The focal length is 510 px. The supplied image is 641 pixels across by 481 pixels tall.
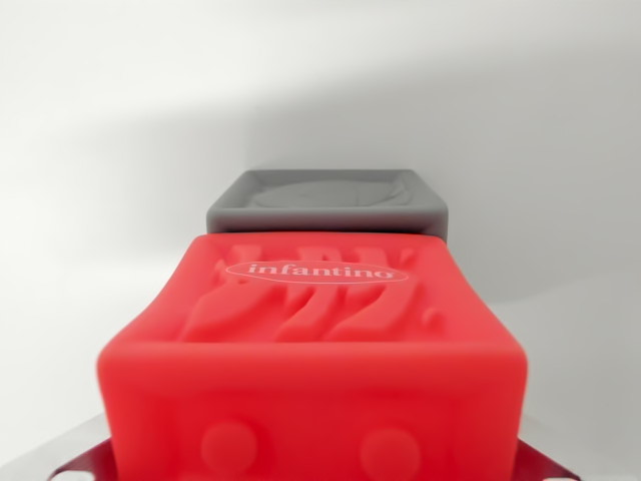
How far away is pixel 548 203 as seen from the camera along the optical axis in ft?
0.54

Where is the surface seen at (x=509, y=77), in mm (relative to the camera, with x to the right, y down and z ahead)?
(54, -49, 153)

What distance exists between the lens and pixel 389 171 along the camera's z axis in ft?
0.53

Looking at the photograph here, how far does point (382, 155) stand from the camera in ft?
0.53

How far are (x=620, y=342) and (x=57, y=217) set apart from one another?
19.5 cm

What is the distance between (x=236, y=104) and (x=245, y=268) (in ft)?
0.26

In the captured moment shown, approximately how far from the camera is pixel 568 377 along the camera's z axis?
0.18 metres

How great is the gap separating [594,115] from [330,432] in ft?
0.44

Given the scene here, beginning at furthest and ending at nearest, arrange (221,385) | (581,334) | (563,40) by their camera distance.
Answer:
1. (581,334)
2. (563,40)
3. (221,385)

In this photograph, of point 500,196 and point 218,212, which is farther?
point 500,196

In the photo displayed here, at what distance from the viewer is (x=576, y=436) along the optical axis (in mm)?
189

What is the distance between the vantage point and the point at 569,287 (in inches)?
6.78

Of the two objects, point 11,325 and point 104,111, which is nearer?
point 104,111

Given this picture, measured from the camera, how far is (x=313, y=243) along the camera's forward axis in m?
0.11

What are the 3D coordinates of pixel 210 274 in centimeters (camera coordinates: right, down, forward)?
(-2.1, 0.6, 9.1)

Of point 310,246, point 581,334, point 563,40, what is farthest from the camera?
point 581,334

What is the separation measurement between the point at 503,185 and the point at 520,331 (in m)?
0.05

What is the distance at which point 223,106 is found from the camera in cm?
15.6

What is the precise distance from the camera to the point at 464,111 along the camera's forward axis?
0.16 metres

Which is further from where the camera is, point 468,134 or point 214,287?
point 468,134

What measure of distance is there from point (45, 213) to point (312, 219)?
0.340ft

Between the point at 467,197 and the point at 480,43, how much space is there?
0.05 meters

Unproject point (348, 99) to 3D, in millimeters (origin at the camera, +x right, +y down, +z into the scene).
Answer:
(6, -44, 155)
